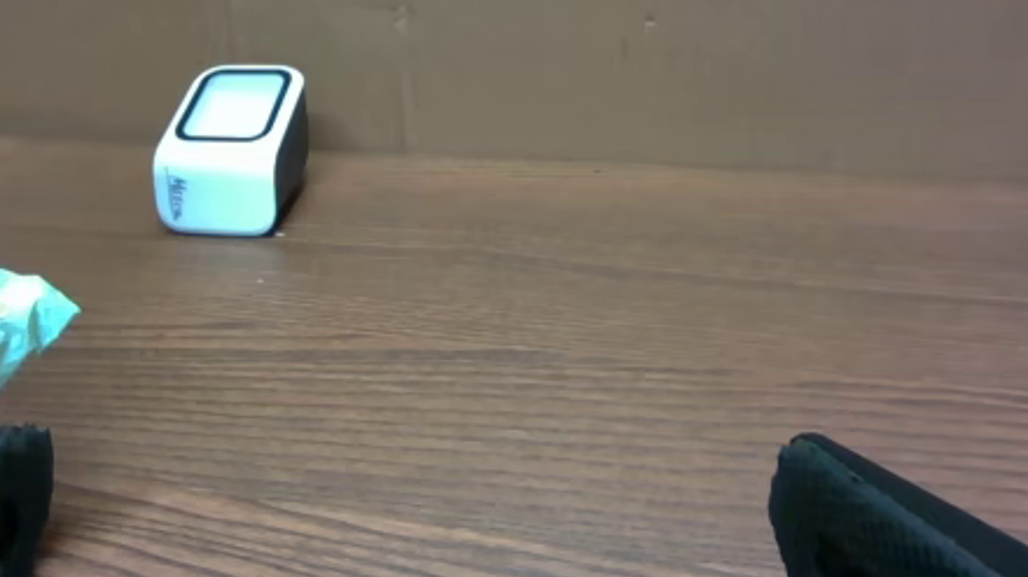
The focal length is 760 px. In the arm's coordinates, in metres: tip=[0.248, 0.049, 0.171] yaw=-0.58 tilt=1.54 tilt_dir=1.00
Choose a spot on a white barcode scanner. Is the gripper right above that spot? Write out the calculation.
White barcode scanner: pixel (230, 155)
Going straight down, the gripper lands: below the picture
Error right in the picture ~ -0.134 m
Error up in the picture ~ 0.398 m
Picture right, in the arm's axes = (cos(yaw), sin(yaw)) = (cos(-0.58), sin(-0.58)) = (0.836, -0.548)
Picture up, in the arm's axes = (-sin(yaw), cos(yaw)) = (0.548, 0.836)
Move = error right * picture right + error up * picture up = -0.134 * (0.836, -0.548) + 0.398 * (0.548, 0.836) = (0.106, 0.406) m
New position = tip + move = (0.248, 0.049) + (0.106, 0.406) = (0.354, 0.455) m
Distance to move = sqrt(0.106**2 + 0.406**2) = 0.420 m
Lined up (within 0.02 m)? 0.420 >= 0.02, so no
